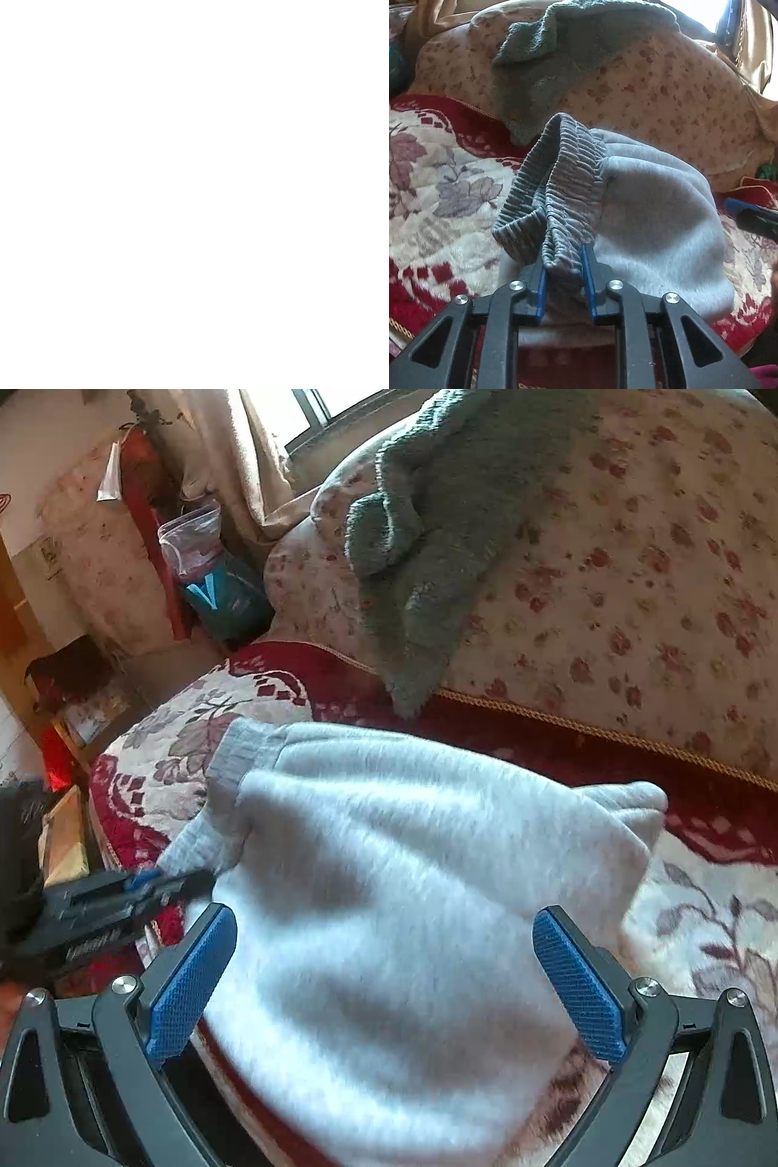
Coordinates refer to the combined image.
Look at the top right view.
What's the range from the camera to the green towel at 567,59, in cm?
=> around 37.5 centimetres
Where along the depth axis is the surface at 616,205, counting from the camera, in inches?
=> around 5.5 inches
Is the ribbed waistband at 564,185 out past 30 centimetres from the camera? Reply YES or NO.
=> NO
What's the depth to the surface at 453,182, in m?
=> around 0.284 metres
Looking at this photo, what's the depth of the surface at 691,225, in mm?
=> around 150 millimetres
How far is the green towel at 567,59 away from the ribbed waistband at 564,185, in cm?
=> around 41.9 centimetres
